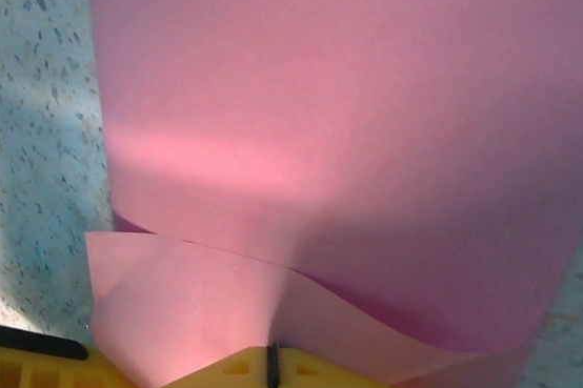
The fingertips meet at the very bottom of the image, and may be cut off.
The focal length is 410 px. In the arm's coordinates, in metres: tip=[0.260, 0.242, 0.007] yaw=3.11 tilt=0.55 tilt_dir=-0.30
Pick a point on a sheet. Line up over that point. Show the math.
Sheet: at (350, 119)
Where the gripper would land: (278, 366)
Offset right in the picture ~ 0.015 m
Offset up in the picture ~ 0.057 m
Picture right, in the arm's axes = (cos(yaw), sin(yaw)) = (cos(3.11), sin(3.11)) = (-1.000, 0.032)
Picture up, in the arm's axes = (-sin(yaw), cos(yaw)) = (-0.032, -1.000)
Move = offset right * picture right + offset up * picture up = 0.015 * (-1.000, 0.032) + 0.057 * (-0.032, -1.000) = (-0.017, -0.057) m
New position = tip + move = (0.260, 0.242) + (-0.017, -0.057) = (0.243, 0.185) m
Length of the move = sqrt((-0.017)**2 + (-0.057)**2) = 0.059 m
Already lined up (within 0.02 m)? 0.059 >= 0.02, so no
